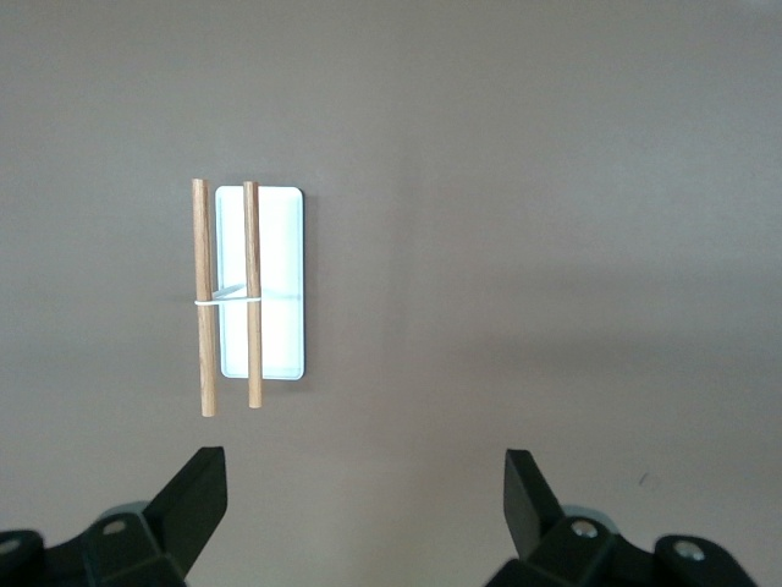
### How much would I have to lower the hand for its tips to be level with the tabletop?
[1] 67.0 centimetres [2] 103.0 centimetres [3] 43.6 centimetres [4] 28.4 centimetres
[3]

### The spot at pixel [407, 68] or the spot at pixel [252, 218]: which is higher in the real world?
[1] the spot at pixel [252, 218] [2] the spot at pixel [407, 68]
[1]

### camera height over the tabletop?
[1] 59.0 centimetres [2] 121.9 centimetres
[1]

